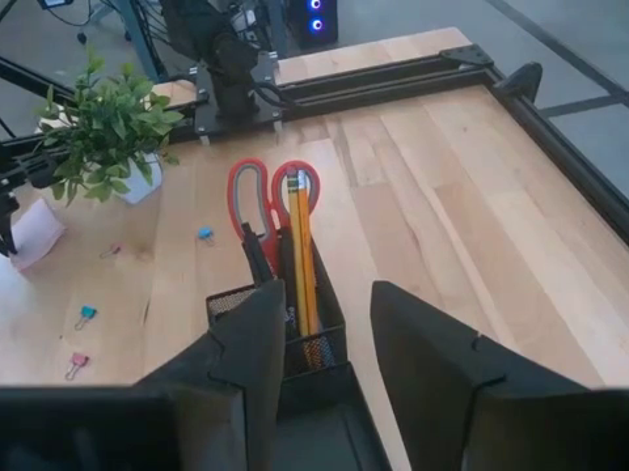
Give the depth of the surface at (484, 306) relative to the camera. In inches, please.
15.7
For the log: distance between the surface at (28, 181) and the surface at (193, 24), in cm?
26.4
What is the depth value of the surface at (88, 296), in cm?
44.8
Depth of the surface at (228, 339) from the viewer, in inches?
2.8
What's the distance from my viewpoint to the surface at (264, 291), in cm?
9.5
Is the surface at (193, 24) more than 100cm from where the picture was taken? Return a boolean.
False
